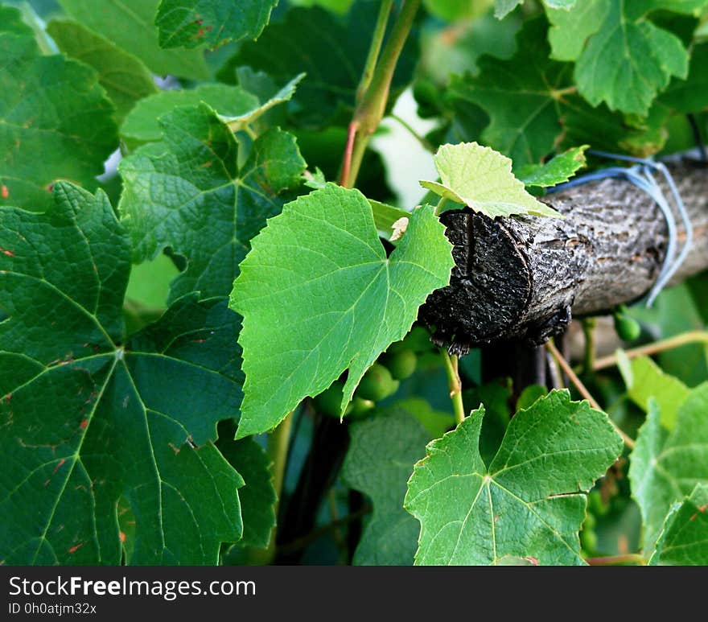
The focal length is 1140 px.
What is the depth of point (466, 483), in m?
0.44
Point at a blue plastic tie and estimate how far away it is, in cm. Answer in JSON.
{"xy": [659, 197], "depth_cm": 54.9}
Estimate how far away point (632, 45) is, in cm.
52.0
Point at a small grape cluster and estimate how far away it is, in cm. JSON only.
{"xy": [378, 377], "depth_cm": 49.1}
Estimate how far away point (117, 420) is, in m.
0.44
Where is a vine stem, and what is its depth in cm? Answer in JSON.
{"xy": [278, 475], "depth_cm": 53.9}
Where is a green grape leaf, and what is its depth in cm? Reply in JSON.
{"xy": [327, 299], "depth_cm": 40.8}
